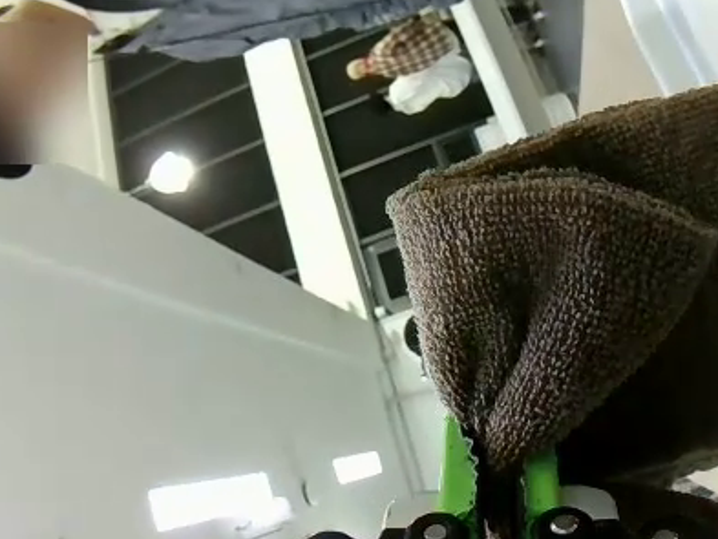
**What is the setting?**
An indoor room with bright lights

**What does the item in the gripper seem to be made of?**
It seems to be made of looped terry fabric.

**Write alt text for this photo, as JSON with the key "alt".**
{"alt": "A brown towel held by a gripper with green fingers, in a brightly lit room with white walls."}

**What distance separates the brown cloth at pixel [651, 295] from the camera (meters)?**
~0.11 m.

